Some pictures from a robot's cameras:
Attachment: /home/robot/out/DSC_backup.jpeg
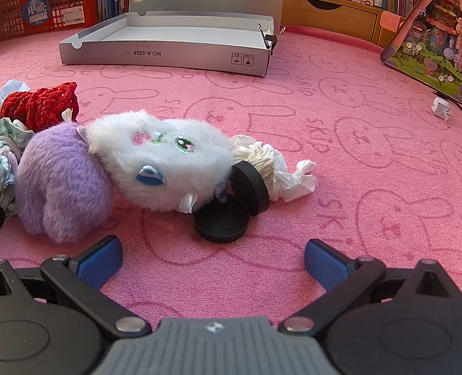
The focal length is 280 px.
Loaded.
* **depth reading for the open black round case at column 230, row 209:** 173 mm
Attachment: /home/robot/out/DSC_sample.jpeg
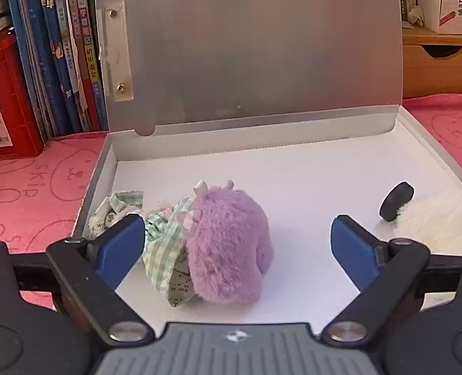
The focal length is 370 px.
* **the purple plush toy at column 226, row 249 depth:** 204 mm
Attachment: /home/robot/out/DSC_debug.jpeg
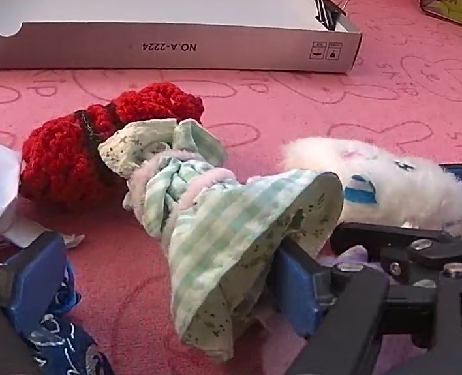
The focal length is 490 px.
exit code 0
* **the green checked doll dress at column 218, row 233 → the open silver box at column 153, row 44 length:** 218 mm
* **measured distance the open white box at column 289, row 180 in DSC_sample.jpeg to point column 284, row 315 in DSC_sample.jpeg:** 135 mm
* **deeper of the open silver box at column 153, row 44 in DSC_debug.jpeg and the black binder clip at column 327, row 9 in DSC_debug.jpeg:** the black binder clip
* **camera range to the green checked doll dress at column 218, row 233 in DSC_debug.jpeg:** 134 mm
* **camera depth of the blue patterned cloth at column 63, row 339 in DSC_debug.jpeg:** 140 mm
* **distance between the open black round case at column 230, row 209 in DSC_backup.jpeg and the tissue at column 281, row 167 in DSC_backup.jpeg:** 41 mm
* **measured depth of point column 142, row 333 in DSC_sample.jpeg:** 65 mm
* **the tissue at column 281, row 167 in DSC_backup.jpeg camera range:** 179 mm
